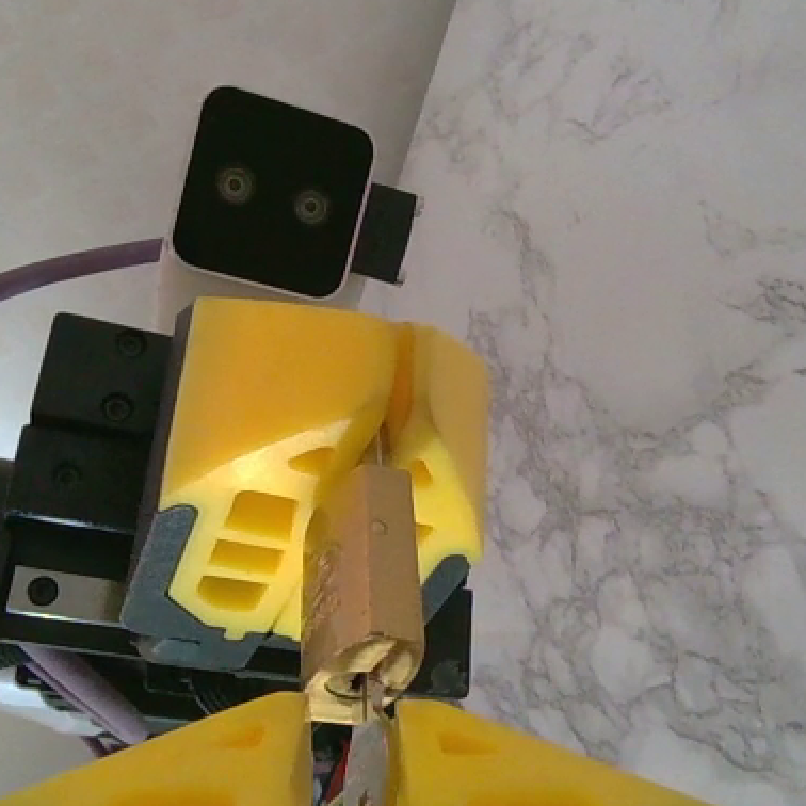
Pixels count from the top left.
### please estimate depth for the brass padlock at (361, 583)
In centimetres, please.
~9.5 cm

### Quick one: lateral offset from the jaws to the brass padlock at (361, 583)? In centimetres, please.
0.1 cm to the right

